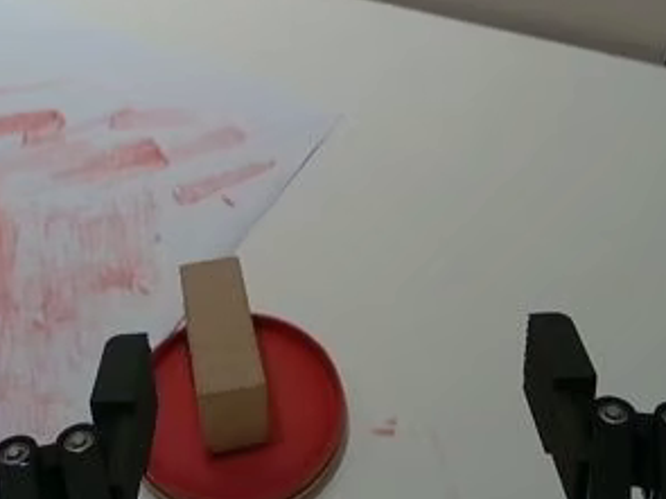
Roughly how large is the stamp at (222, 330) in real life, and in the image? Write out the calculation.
Physical size ≈ 5.4 cm
Edges: (212, 261), (241, 451)
Size in the image = √((241 − 212)² + (451 − 261)²) = 192 px
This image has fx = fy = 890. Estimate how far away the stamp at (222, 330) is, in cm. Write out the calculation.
Distance from the camera = focal length × physical size ÷ size in the image = 890 × 5.4 ÷ 192 = 25.0 cm
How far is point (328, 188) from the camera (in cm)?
34.4
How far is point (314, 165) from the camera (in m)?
0.353
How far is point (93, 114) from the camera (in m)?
0.371
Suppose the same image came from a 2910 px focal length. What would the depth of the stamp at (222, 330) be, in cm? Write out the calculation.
Distance from the camera = focal length × physical size ÷ size in the image = 2910 × 5.4 ÷ 192 = 81.8 cm
